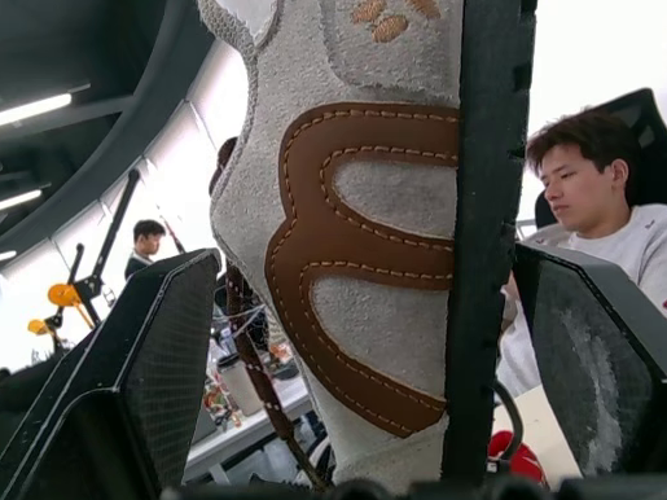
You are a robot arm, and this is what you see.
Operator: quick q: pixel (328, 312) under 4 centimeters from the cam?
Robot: Nope.
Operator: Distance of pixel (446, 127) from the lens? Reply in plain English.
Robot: The z-distance from the camera to pixel (446, 127) is 9.2 centimeters.
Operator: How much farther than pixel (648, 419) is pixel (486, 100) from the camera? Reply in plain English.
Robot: Seen from the camera, pixel (486, 100) lies further off than pixel (648, 419) by about 2.4 centimeters.
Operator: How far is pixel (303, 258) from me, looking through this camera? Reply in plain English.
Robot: Measured from the camera, pixel (303, 258) is 9.7 centimeters away.
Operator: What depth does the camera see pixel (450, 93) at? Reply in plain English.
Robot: The distance from the camera to pixel (450, 93) is 9.1 centimeters.
